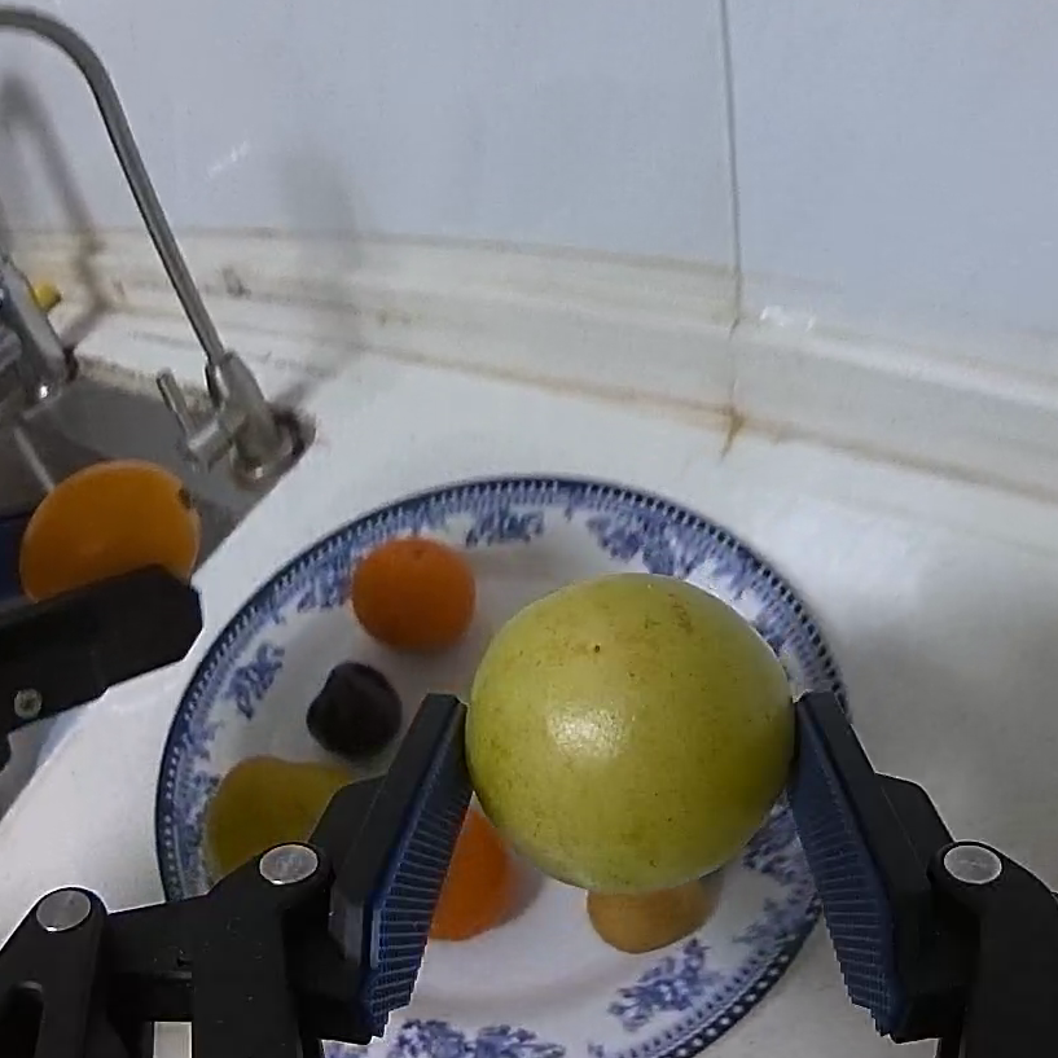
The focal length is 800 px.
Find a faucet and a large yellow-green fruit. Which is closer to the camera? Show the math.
Faucet: pixel (245, 431), depth ≈ 35.2 cm
Large yellow-green fruit: pixel (627, 712), depth ≈ 10.1 cm
Comparison: 10.1 < 35.2
Answer: large yellow-green fruit
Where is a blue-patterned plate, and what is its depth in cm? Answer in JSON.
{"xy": [526, 1022], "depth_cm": 17.0}
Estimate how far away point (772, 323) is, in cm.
30.2
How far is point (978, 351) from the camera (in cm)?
27.0
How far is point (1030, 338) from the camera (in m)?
0.256
